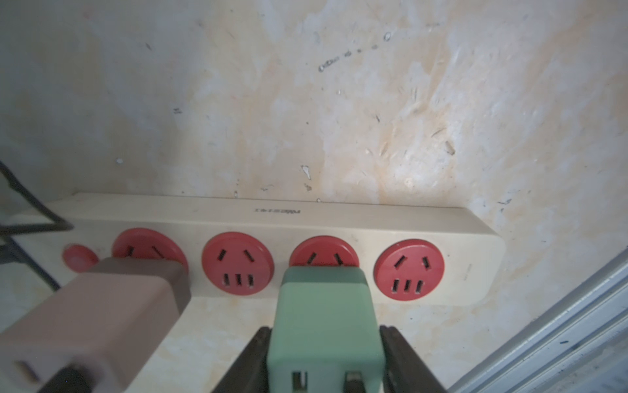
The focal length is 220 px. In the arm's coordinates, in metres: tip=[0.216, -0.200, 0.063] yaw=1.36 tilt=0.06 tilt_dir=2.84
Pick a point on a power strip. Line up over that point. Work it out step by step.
Power strip: at (340, 217)
Where the gripper would land: (321, 254)
Gap right in the image ~ 0.010 m
Gap up in the image ~ 0.034 m
Image right, in the arm's axes = (cos(yaw), sin(yaw)) = (cos(1.36), sin(1.36)) = (0.209, 0.978)
Image up, in the arm's axes = (-sin(yaw), cos(yaw)) = (-0.978, 0.209)
Move = gap right * image right + gap up * image up = 0.010 * (0.209, 0.978) + 0.034 * (-0.978, 0.209) = (-0.031, 0.017) m
Goal = tip + move = (0.216, -0.200) + (-0.031, 0.017) = (0.185, -0.183) m
Distance to move = sqrt((-0.031)**2 + 0.017**2) = 0.035 m
Already lined up (within 0.02 m)? 0.035 >= 0.02, so no
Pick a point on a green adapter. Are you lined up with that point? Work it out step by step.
Green adapter: at (325, 316)
Where the gripper would land: (321, 254)
Gap right in the image ~ 0.002 m
Gap up in the image ~ 0.015 m, after correcting for the viewing angle (in raw pixels, the point is below the landing spot)
Image right, in the arm's axes = (cos(yaw), sin(yaw)) = (cos(1.36), sin(1.36)) = (0.209, 0.978)
Image up, in the arm's axes = (-sin(yaw), cos(yaw)) = (-0.978, 0.209)
Move = gap right * image right + gap up * image up = 0.002 * (0.209, 0.978) + 0.015 * (-0.978, 0.209) = (-0.014, 0.005) m
Goal = tip + move = (0.216, -0.200) + (-0.014, 0.005) = (0.202, -0.195) m
Distance to move = sqrt((-0.014)**2 + 0.005**2) = 0.015 m
Lined up (within 0.02 m)? 0.015 < 0.02, so yes
